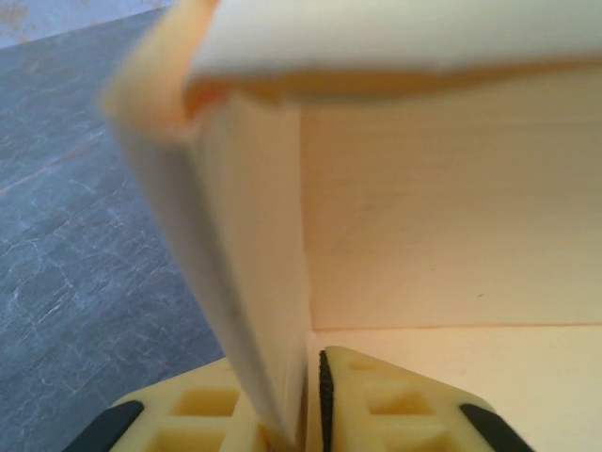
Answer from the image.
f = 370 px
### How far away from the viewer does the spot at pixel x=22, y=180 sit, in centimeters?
19.1

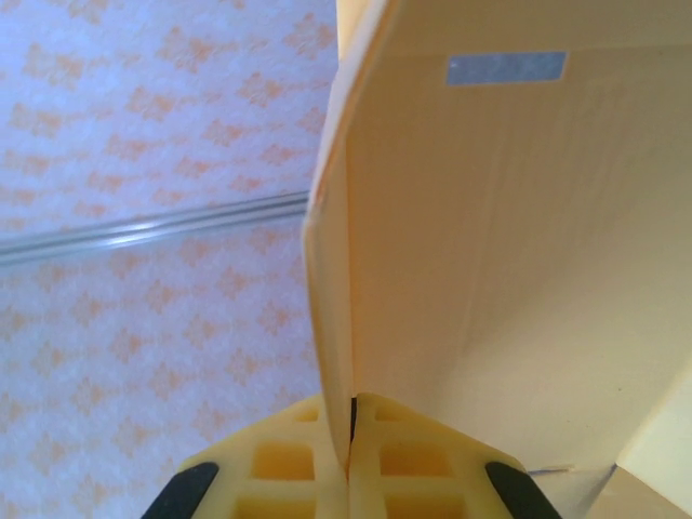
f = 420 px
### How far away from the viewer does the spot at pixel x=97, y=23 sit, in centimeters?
36.5

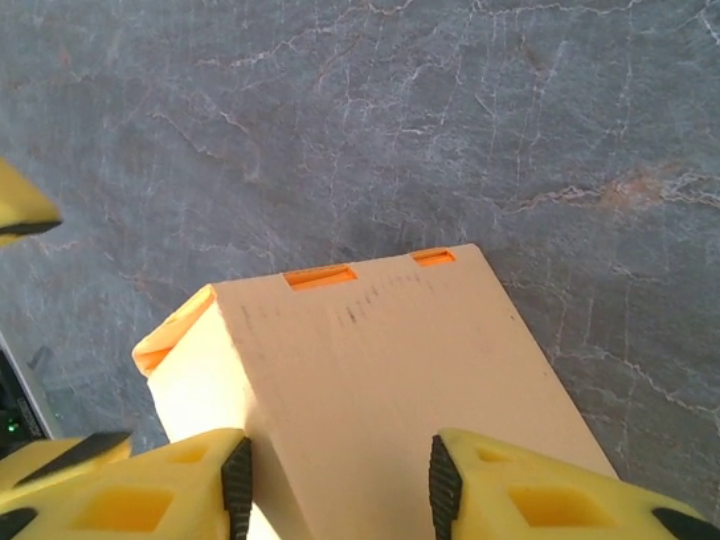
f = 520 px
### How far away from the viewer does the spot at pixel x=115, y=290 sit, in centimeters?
33.3

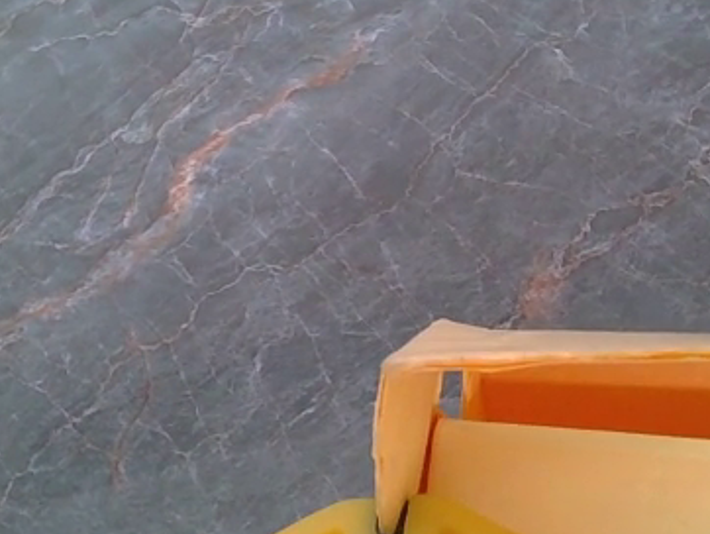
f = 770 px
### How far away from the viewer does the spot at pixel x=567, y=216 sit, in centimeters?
22.3

